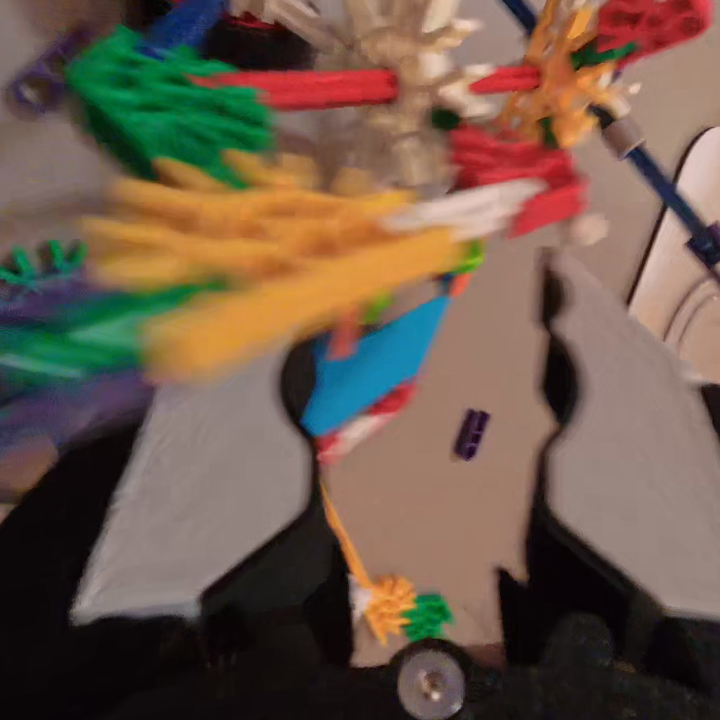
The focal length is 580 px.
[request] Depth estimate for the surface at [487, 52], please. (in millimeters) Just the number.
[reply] 199
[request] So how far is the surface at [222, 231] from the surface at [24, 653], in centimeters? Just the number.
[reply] 5.1
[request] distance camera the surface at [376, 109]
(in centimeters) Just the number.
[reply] 11.6
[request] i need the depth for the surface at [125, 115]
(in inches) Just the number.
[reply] 3.5
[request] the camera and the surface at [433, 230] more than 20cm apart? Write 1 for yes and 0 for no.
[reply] 0
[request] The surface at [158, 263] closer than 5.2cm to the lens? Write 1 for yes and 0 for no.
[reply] 0
